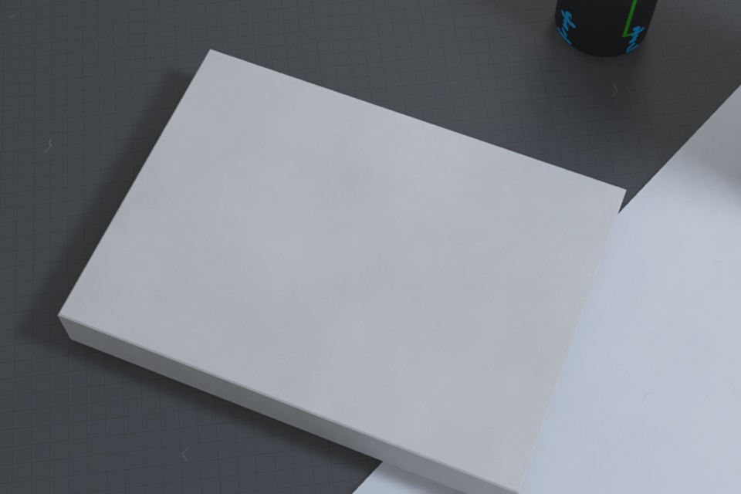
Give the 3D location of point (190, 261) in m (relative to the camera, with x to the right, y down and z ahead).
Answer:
(-0.087, 0.007, 0.582)

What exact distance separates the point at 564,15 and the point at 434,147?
0.389 feet

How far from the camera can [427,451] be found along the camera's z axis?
539mm

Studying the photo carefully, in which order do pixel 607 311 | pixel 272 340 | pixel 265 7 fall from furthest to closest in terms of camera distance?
pixel 265 7 → pixel 607 311 → pixel 272 340

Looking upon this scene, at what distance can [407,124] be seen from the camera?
2.030 ft

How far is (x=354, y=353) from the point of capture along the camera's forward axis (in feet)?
1.84

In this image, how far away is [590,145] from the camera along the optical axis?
651 millimetres

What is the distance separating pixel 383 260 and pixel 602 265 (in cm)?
11.6

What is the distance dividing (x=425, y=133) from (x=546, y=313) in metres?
0.11

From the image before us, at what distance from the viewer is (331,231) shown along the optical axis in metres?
0.59

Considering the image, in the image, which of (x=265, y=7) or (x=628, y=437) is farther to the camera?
(x=265, y=7)

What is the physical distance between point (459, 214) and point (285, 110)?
0.11 meters

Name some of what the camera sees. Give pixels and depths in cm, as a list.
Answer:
- box [350,273]: 57.9 cm

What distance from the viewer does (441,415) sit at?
54.7 centimetres

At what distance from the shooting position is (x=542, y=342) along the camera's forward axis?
1.849 ft

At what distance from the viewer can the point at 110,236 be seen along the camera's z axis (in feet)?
1.93

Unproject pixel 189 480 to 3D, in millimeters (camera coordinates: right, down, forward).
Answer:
(-84, 109, 565)
